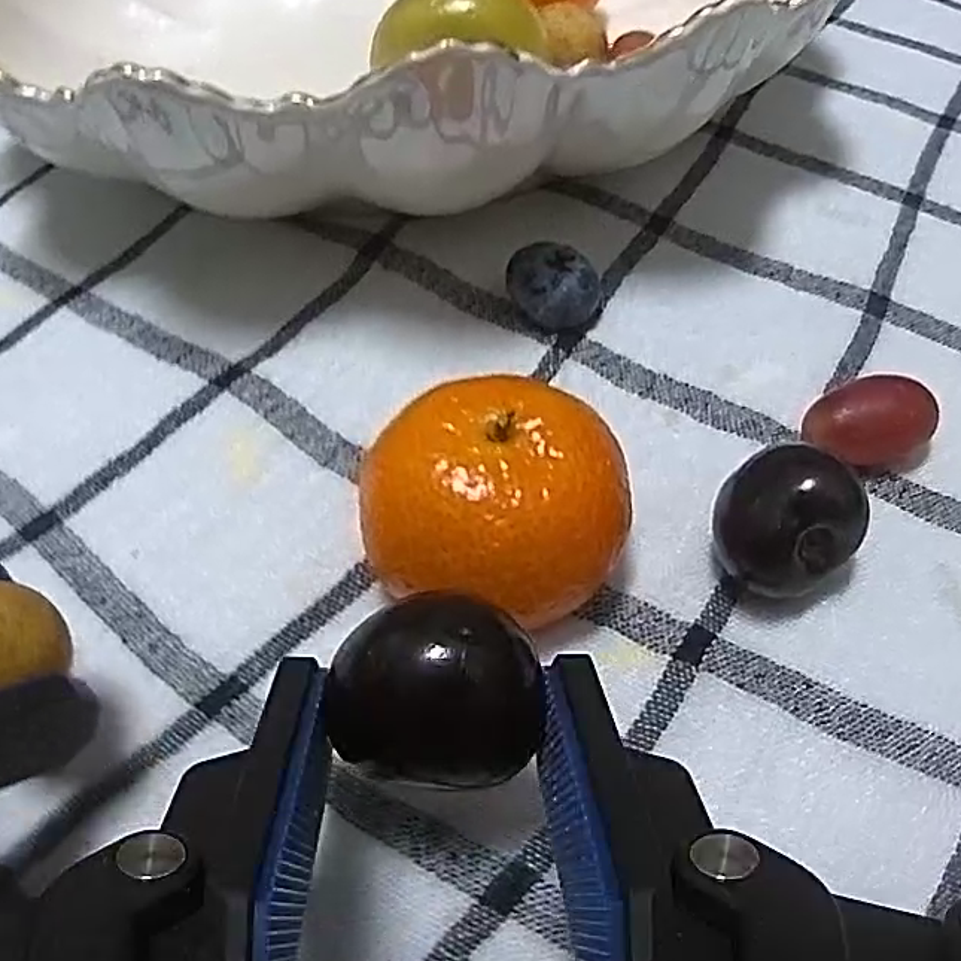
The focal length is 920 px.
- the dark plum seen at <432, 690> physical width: 2.7 cm.
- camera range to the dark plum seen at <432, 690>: 10.6 cm.
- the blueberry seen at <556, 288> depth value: 19.9 cm.
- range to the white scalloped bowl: 30.7 cm.
